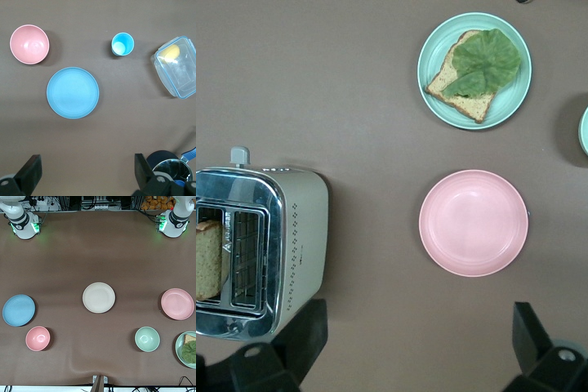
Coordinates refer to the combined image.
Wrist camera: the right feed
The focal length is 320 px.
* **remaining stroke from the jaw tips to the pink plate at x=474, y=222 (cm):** 43.9
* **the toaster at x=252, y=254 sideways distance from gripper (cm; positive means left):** 26.6
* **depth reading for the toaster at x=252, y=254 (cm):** 45.9
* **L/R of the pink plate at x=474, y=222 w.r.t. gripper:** right
